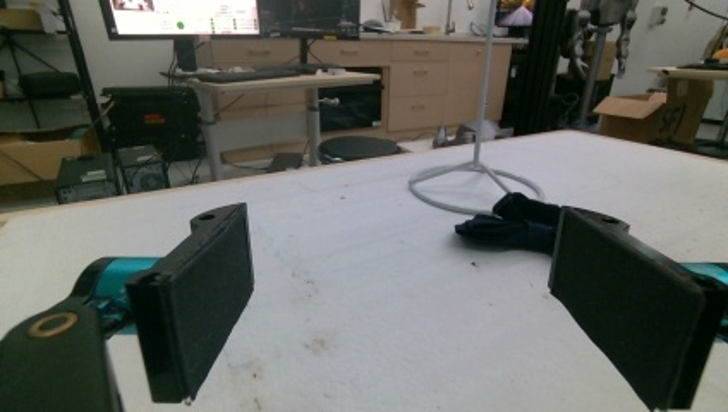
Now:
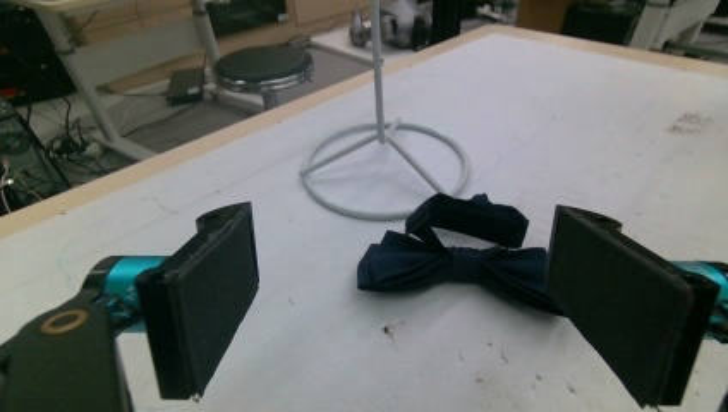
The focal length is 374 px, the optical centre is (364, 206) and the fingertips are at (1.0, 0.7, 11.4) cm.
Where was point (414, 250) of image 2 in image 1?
[499, 221]
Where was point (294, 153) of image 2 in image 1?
[402, 174]
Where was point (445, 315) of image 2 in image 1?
[519, 264]
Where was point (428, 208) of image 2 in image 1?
[511, 199]
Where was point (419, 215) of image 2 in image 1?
[504, 202]
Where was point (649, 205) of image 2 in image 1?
[705, 237]
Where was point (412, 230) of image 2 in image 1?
[497, 210]
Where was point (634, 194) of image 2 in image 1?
[692, 230]
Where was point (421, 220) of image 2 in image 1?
[505, 203]
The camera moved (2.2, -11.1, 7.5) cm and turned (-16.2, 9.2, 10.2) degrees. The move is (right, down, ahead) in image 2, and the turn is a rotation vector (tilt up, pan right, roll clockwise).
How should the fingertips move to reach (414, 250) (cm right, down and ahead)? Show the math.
Same point in image 1: (499, 221)
Lens distortion: small
Corrected for the turn = (499, 221) rotated by (16.2, -9.2, -10.2) degrees = (429, 96)
Parallax in y = 96 − 250 = -154 px
Pixels from centre = 96 − 206 = -110 px
Depth = (focal length × move down − pixels from centre × move ahead) / parallax = (374 × (-11.1) − (-110) × 7.5) / (-154) = (-4151.4 − (-825)) / (-154) = -3326.4 / (-154) = 21.6 cm
Right of the camera = (x − centre x) × depth / focal length = (414 − 364) × 21.6 / 374 = 2.9 cm
Down from the camera = (y − centre y) × depth / focal length = (250 − 206) × 21.6 / 374 = 2.5 cm
From the fingertips = (right, down, depth) − fingertips = (2.9, 2.5, 21.6) − (1.0, 0.7, 11.4) = (1.9, 1.8, 10.2) cm
If I closed now, would that point be between the fingertips? no
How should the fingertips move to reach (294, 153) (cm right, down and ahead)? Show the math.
Same point in image 1: (402, 174)
Lens distortion: small
Corrected for the turn = (402, 174) rotated by (16.2, -9.2, -10.2) degrees = (326, 61)
Parallax in y = 61 − 153 = -92 px
Pixels from centre = 61 − 206 = -145 px
Depth = (focal length × move down − pixels from centre × move ahead) / parallax = (374 × (-11.1) − (-145) × 7.5) / (-92) = (-4151.4 − (-1087.5)) / (-92) = -3063.9 / (-92) = 33.3 cm
Right of the camera = (x − centre x) × depth / focal length = (294 − 364) × 33.3 / 374 = -6.2 cm
Down from the camera = (y − centre y) × depth / focal length = (153 − 206) × 33.3 / 374 = -4.7 cm
From the fingertips = (right, down, depth) − fingertips = (-6.2, -4.7, 33.3) − (1.0, 0.7, 11.4) = (-7.2, -5.4, 21.9) cm
If I closed now, would that point be between the fingertips? no
